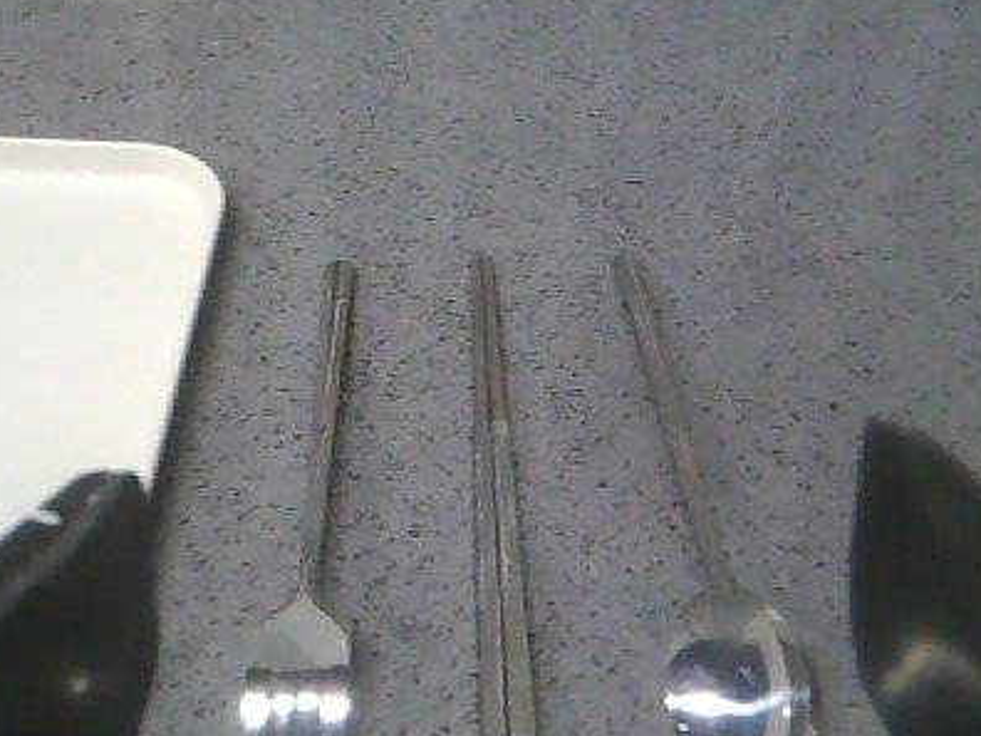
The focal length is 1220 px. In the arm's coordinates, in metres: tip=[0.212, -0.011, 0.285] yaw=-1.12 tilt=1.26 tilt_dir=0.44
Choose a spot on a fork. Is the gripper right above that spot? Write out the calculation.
Fork: pixel (293, 709)
Where the gripper would land: below the picture
Offset right in the picture ≈ -0.047 m
Offset up in the picture ≈ 0.079 m
Picture right, in the arm's axes = (cos(yaw), sin(yaw)) = (cos(-1.12), sin(-1.12)) = (0.436, -0.900)
Picture up, in the arm's axes = (-sin(yaw), cos(yaw)) = (0.900, 0.436)
Move = offset right × picture right + offset up × picture up = -0.047 × (0.436, -0.900) + 0.079 × (0.900, 0.436) = (0.051, 0.077) m
New position = tip + move = (0.212, -0.011) + (0.051, 0.077) = (0.263, 0.066) m
Distance to move = √(0.051² + 0.077²) = 0.092 m
Lined up (within 0.02 m)? 0.092 ≥ 0.02, so no
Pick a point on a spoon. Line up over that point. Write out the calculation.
Spoon: pixel (739, 697)
Where the gripper would land: below the picture
Offset right in the picture ≈ 0.059 m
Offset up in the picture ≈ 0.089 m
Picture right, in the arm's axes = (cos(yaw), sin(yaw)) = (cos(-1.12), sin(-1.12)) = (0.436, -0.900)
Picture up, in the arm's axes = (-sin(yaw), cos(yaw)) = (0.900, 0.436)
Move = offset right × picture right + offset up × picture up = 0.059 × (0.436, -0.900) + 0.089 × (0.900, 0.436) = (0.106, -0.014) m
New position = tip + move = (0.212, -0.011) + (0.106, -0.014) = (0.318, -0.025) m
Distance to move = √(0.106² + (-0.014)²) = 0.107 m
Lined up before the move (within 0.02 m)? 0.107 ≥ 0.02, so no
